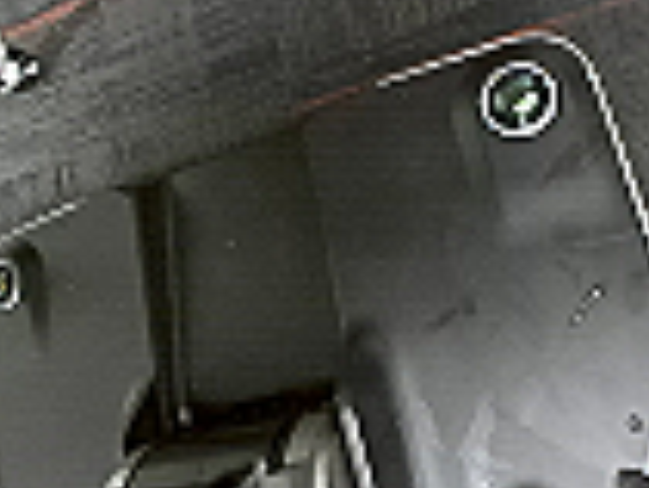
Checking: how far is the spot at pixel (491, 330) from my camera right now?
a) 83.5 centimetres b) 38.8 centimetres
b)
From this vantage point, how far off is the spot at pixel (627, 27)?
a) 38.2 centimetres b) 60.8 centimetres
b)
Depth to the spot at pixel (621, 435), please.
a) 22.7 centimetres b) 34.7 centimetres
b)
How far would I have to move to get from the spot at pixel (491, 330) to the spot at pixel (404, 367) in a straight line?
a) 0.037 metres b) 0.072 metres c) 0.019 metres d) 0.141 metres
b)
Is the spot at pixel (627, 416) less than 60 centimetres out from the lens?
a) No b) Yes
b)
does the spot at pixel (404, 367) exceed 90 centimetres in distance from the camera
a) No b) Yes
a)
